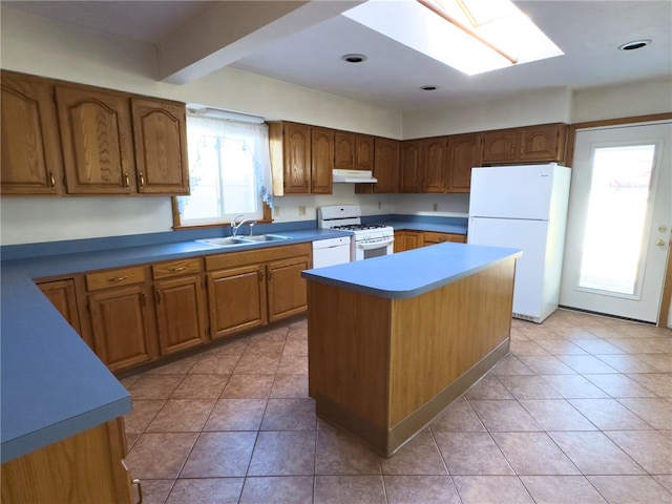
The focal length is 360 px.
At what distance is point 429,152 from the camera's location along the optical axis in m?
4.83

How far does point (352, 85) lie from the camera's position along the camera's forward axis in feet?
12.1

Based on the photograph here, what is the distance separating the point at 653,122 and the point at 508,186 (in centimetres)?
140

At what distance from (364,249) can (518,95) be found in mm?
2398

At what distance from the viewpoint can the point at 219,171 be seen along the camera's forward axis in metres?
3.56

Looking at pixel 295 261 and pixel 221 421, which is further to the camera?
pixel 295 261

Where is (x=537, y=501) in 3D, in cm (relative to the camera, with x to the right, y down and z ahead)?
(90, 112, 160)

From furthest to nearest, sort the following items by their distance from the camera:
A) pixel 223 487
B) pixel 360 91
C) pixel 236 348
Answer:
pixel 360 91 > pixel 236 348 > pixel 223 487

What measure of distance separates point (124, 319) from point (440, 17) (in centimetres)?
328

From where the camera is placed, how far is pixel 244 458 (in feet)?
6.14

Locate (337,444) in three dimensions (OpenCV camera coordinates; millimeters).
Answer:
(9, 1065, 1973)

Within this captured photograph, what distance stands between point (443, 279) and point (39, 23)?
295 centimetres

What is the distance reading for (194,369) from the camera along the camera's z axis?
2.82 m

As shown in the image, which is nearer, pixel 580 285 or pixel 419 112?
pixel 580 285

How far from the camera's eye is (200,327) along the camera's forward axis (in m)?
2.96

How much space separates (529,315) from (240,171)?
337cm

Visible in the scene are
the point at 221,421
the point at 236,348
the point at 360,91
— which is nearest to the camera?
the point at 221,421

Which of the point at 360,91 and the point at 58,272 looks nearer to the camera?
the point at 58,272

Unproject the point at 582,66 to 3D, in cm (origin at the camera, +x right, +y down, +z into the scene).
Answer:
(210, -158, 305)

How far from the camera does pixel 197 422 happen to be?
2.16 metres

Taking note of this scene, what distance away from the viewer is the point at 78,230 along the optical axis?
2707mm

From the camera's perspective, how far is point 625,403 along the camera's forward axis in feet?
7.66

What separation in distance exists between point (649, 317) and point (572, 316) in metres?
0.66
